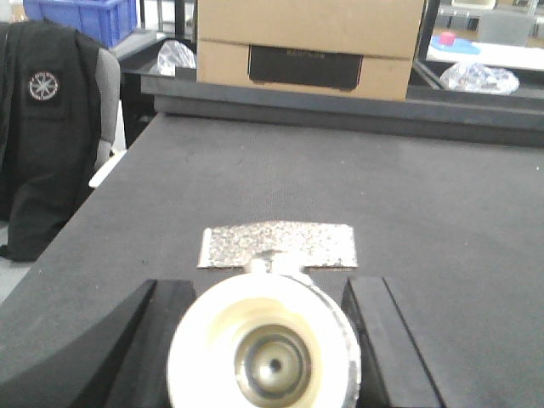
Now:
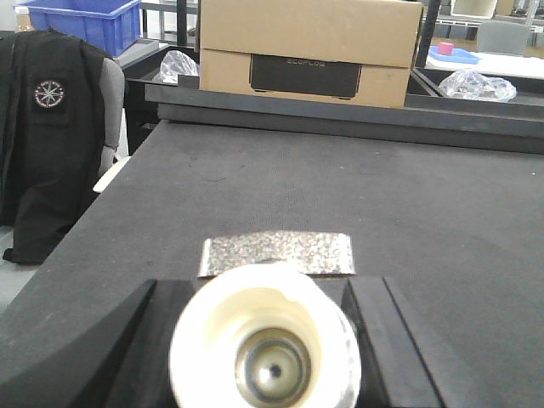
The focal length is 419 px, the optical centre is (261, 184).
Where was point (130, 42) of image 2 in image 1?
[127, 33]
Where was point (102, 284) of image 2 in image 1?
[95, 284]
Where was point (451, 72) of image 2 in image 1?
[453, 63]
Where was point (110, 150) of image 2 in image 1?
[107, 143]
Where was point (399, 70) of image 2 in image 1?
[401, 62]
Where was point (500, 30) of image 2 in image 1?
[501, 20]
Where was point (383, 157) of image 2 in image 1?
[384, 151]
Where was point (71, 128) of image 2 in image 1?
[66, 121]
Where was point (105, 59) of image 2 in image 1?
[101, 51]
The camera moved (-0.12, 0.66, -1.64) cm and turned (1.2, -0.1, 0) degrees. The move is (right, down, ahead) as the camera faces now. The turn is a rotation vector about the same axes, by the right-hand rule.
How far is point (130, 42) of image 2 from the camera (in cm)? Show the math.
In image 1: (127, 33)
Lens distortion: small
Without the rotation = (127, 33) rotated by (-1.2, 0.1, 0) degrees = (129, 43)
Shift in x = 129 - 130 = -1 px, too small to triangulate
Estimated depth ~ 153.5 cm
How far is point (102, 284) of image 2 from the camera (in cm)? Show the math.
In image 1: (95, 284)
Lens distortion: small
Without the rotation = (95, 284) rotated by (-1.2, 0.1, 0) degrees = (95, 293)
Shift in y = 293 - 284 = 9 px, too small to triangulate
Estimated depth ~ 48.2 cm
